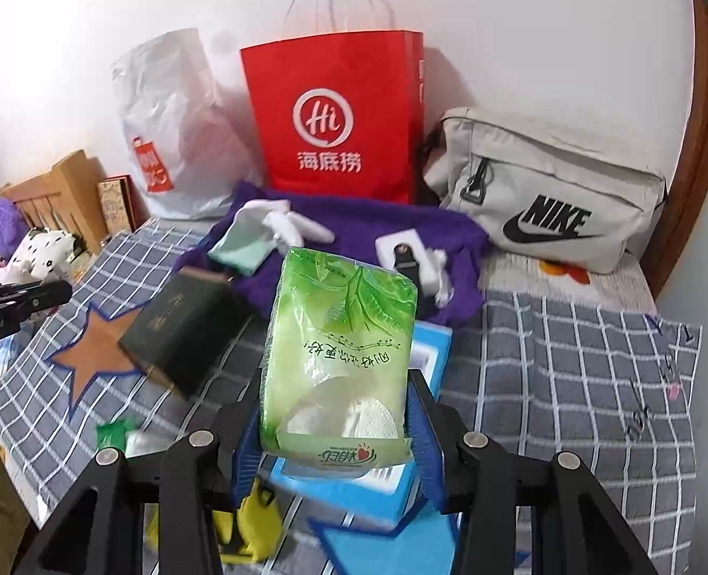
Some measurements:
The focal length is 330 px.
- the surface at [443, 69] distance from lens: 399 mm
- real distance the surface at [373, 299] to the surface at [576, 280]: 392 mm
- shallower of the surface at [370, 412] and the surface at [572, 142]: the surface at [370, 412]
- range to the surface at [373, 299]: 116 mm
